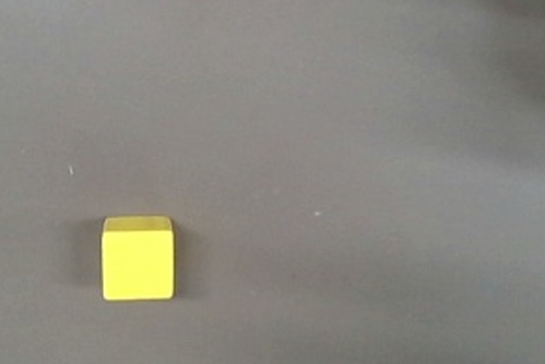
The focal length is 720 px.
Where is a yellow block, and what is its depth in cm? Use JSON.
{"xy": [135, 242], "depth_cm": 50.7}
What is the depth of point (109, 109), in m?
0.539
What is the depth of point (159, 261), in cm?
50.9
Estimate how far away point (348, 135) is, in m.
0.545
